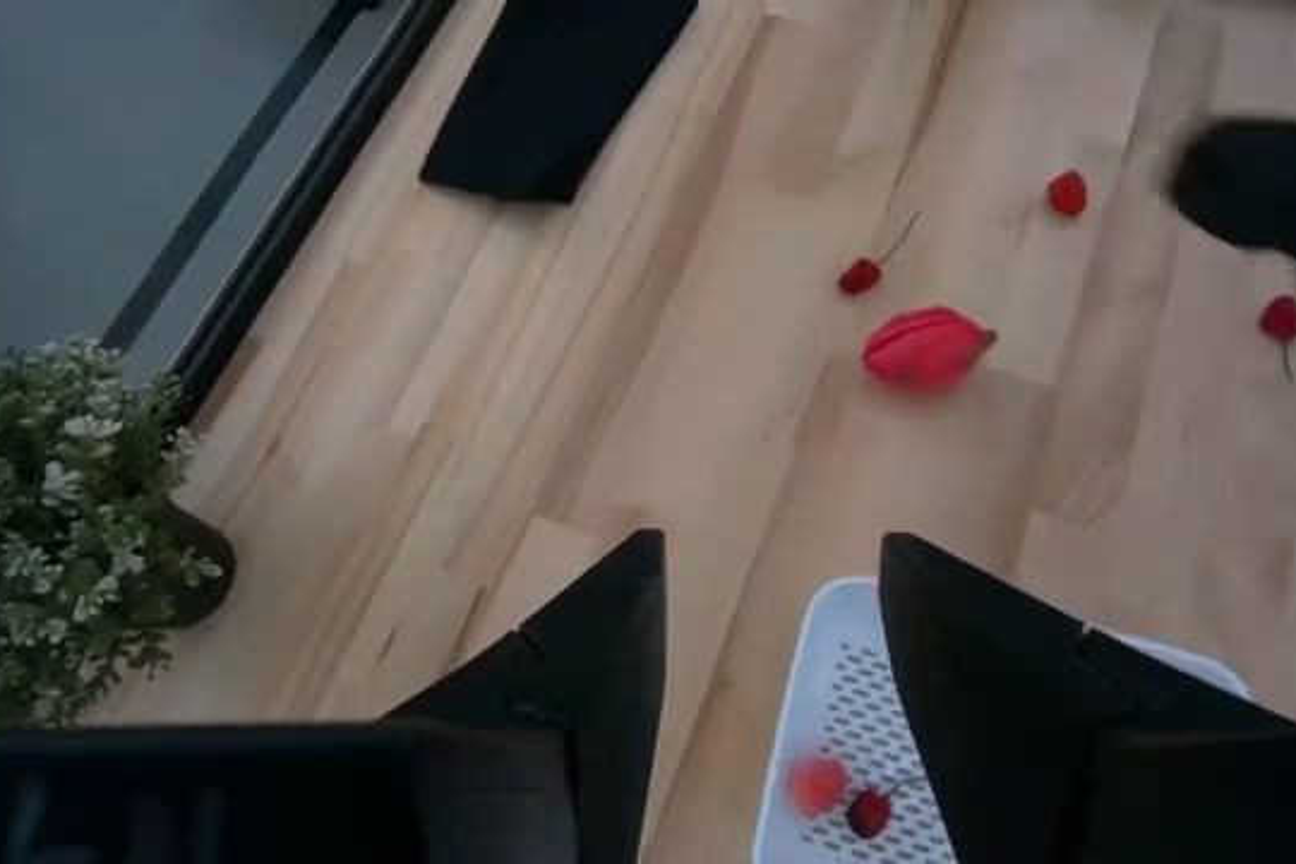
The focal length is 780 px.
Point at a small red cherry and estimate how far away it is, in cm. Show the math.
Position in the image: (819, 776)
Opposite edges: (786, 787), (846, 787)
Apparent size = 846 - 786 = 60 px
Actual size ≈ 3.1 cm
Distance from the camera = focal length · actual size / apparent size = 780 · 3.1 / 60 = 40.3 cm
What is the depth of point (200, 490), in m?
0.499
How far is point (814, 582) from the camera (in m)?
0.445
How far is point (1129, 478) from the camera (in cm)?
44.8
